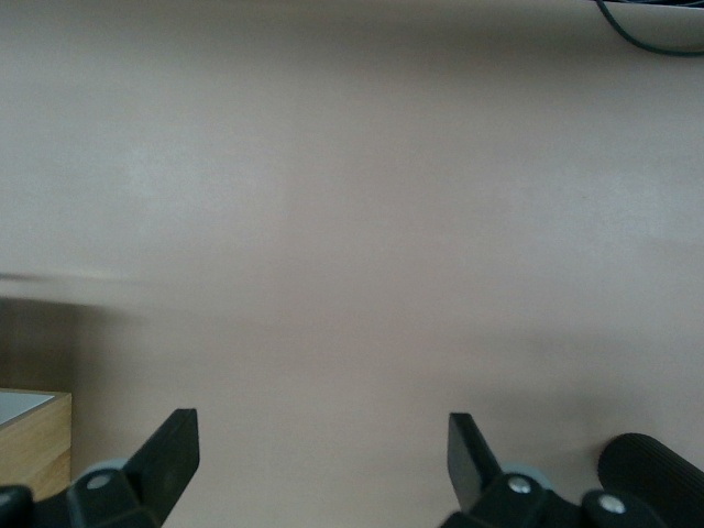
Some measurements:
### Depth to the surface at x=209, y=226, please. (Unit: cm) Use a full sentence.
The surface at x=209, y=226 lies at roughly 53.9 cm from the camera.

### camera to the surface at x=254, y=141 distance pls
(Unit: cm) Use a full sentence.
The distance from the camera to the surface at x=254, y=141 is 53.2 cm.

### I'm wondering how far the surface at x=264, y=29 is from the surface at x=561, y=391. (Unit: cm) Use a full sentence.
The distance separating the surface at x=561, y=391 and the surface at x=264, y=29 is roughly 59.2 cm.

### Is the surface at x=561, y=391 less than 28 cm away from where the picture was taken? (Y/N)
N

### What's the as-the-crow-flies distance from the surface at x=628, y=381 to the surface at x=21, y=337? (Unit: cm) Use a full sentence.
The direct distance between the surface at x=628, y=381 and the surface at x=21, y=337 works out to 79.0 cm.

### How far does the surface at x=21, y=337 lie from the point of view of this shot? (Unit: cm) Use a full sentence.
The estimated depth of the surface at x=21, y=337 from the camera is 55.0 cm.

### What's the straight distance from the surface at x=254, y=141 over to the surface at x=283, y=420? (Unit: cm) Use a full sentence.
The segment joining the surface at x=254, y=141 and the surface at x=283, y=420 has a length of 35.9 cm.

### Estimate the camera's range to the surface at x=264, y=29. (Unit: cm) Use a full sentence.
In camera coordinates, the surface at x=264, y=29 has a depth of 52.4 cm.

